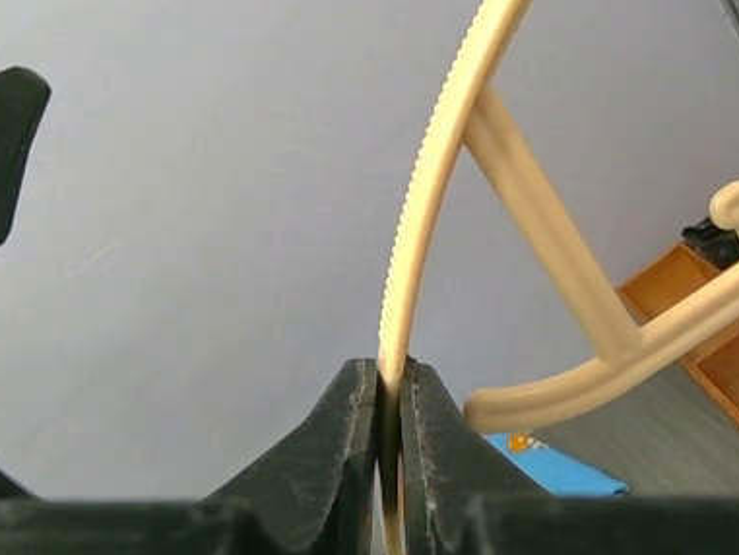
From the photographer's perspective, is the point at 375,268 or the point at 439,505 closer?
the point at 439,505

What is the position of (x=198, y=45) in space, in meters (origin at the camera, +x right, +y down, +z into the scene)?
(-0.154, -0.210, 0.697)

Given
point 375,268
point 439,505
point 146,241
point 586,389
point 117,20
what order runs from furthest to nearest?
point 375,268 > point 146,241 > point 117,20 > point 586,389 > point 439,505

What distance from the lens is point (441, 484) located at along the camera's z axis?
8.5 cm

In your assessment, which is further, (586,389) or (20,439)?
(20,439)

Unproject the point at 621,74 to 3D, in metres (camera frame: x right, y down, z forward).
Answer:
(0.264, -0.212, 0.788)

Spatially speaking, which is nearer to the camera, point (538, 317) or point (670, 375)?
point (670, 375)

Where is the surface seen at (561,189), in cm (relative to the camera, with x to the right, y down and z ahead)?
(20.7, -9.5, 81.3)

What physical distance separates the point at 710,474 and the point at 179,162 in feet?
1.814

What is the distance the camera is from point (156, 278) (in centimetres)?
75.3

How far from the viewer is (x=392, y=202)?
0.780m

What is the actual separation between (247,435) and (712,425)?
0.469 meters

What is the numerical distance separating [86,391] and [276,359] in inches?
7.55

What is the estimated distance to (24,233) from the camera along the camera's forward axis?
71.8 cm

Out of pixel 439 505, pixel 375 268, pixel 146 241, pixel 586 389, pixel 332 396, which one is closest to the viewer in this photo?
pixel 439 505

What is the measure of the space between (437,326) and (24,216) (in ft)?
1.394

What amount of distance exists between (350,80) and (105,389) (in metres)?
0.393

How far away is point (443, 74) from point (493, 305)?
0.255 m

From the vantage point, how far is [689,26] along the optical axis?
787 millimetres

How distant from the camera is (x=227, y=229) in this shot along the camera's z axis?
2.472 feet

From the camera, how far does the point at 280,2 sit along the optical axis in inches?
27.57

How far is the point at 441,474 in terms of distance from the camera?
88 millimetres

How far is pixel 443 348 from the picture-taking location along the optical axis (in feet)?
2.759
